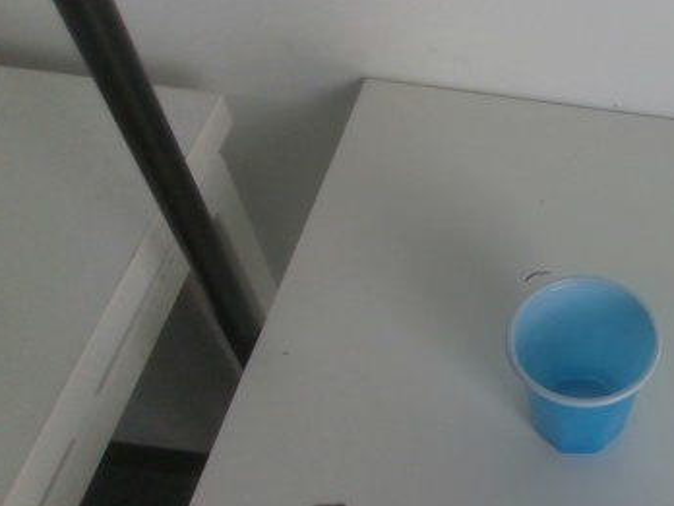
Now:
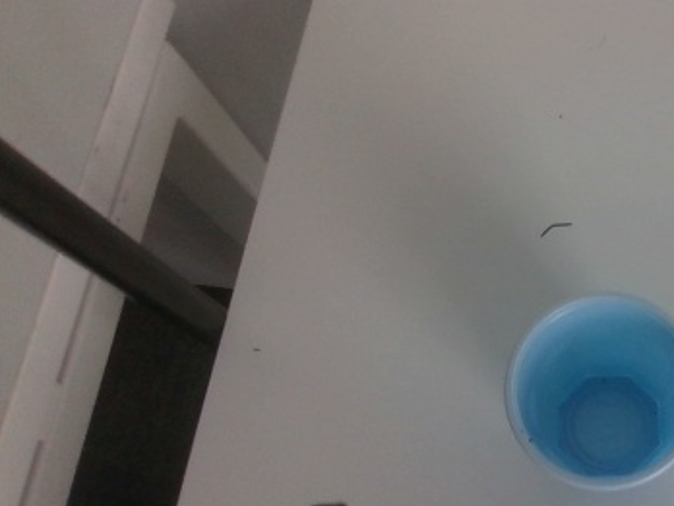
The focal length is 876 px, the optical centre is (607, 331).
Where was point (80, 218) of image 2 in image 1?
[191, 196]
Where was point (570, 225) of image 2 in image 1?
[548, 273]
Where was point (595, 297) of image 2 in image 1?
[578, 277]
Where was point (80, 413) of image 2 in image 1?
[109, 429]
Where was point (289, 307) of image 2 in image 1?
[315, 327]
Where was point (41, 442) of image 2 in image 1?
[78, 440]
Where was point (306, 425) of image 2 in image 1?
[325, 415]
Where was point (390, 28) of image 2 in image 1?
[408, 140]
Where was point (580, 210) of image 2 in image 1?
[556, 265]
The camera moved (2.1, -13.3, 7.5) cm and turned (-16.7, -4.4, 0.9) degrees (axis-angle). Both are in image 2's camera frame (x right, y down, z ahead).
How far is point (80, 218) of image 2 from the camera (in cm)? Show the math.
Same point in image 1: (191, 196)
Lens distortion: small
Without the rotation = (191, 196) rotated by (16.7, 4.4, -0.9) degrees = (233, -69)
Parallax in y = -69 - 218 = -287 px
Pixels from centre = -69 - 331 = -400 px
Depth = (focal length * move down - pixels from centre * move ahead) / parallax = (876 * (-13.3) - (-400) * 7.5) / (-287) = (-11650.8 - (-3000)) / (-287) = -8650.8 / (-287) = 30.1 cm
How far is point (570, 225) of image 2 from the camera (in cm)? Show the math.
Same point in image 1: (548, 273)
Lens distortion: small
Without the rotation = (548, 273) rotated by (16.7, 4.4, -0.9) degrees = (611, 5)
Parallax in y = 5 - 225 = -220 px
Pixels from centre = 5 - 331 = -326 px
Depth = (focal length * move down - pixels from centre * move ahead) / parallax = (876 * (-13.3) - (-326) * 7.5) / (-220) = (-11650.8 - (-2445)) / (-220) = -9205.8 / (-220) = 41.8 cm
